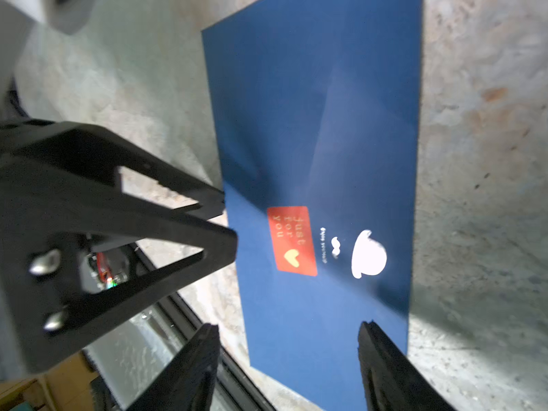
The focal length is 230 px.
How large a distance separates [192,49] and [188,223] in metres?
0.09

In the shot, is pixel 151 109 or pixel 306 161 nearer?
pixel 306 161

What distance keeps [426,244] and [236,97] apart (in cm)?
10.8

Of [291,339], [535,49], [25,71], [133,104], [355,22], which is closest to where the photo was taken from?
[535,49]

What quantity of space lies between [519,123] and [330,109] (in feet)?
0.20

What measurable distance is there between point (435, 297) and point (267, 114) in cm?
10.5

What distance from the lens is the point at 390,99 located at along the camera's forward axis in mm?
82

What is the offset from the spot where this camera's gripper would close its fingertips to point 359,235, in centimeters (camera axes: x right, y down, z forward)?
(3.4, -3.7, 0.8)

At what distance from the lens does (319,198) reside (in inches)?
4.30

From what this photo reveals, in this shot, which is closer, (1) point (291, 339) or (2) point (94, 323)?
(2) point (94, 323)

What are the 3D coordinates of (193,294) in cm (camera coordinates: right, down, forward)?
(-6.8, 7.0, 19.9)

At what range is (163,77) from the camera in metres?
0.14

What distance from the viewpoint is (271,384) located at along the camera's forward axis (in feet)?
0.57

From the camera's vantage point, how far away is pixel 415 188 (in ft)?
0.28

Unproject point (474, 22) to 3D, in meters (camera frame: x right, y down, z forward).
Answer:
(0.060, -0.051, 0.065)

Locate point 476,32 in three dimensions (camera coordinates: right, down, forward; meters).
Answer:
(0.060, -0.048, 0.065)

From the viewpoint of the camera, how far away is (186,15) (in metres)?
0.12

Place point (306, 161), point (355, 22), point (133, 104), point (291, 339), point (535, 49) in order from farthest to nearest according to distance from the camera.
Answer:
1. point (133, 104)
2. point (291, 339)
3. point (306, 161)
4. point (355, 22)
5. point (535, 49)

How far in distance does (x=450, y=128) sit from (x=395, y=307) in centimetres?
7.3

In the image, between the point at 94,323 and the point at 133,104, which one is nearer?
the point at 94,323

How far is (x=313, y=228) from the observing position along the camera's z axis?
11.6cm

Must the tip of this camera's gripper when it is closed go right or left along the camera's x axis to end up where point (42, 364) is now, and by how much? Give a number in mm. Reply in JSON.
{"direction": "left", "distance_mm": 83}

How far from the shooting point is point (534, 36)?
59 mm

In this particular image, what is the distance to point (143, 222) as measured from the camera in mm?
89

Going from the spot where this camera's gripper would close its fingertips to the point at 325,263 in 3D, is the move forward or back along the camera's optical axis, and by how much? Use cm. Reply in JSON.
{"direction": "forward", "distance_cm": 2.2}

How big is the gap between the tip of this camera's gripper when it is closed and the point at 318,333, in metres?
0.05

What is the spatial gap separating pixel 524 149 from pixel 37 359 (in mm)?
167
